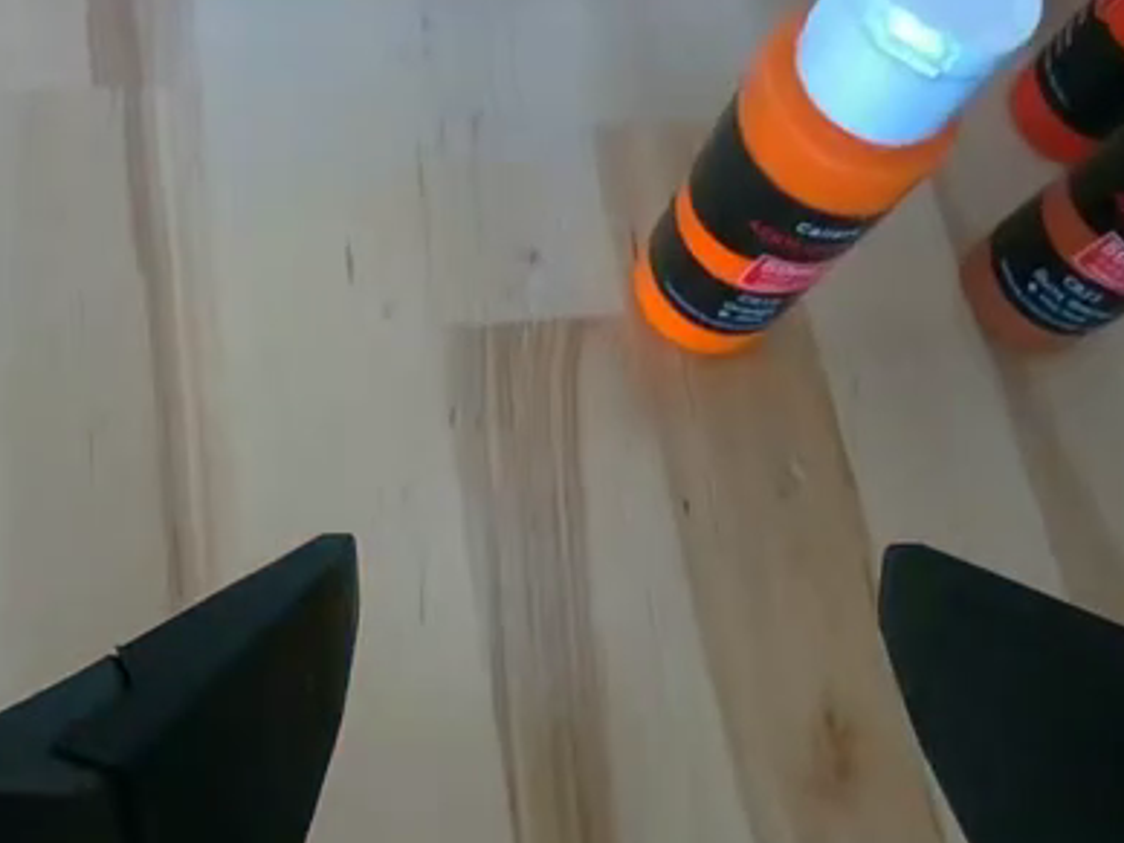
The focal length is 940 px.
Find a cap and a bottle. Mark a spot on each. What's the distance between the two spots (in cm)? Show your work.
Cap: pixel (925, 13), depth ≈ 12.0 cm
Bottle: pixel (835, 131), depth ≈ 13.8 cm
Offset across the image ≈ 1.1 cm
Depth offset = 13.8 − 12.0 = 1.8 cm
Distance = √(offset across the image² + depth offset²) = √(1.1² + 1.8²) = 2.1 cm
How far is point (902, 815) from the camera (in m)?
0.19
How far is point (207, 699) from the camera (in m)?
0.07
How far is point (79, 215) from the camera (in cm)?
19.3
